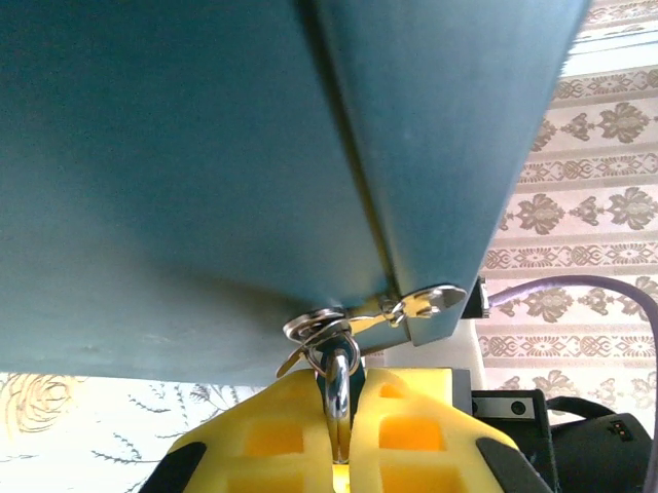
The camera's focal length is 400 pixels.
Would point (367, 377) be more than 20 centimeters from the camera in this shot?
no

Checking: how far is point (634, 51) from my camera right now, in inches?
24.9 inches

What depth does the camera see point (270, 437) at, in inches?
2.8 inches

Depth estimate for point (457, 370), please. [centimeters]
14.0 centimeters

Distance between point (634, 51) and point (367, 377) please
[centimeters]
79.8 centimeters

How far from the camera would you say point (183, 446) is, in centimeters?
6.2 centimeters

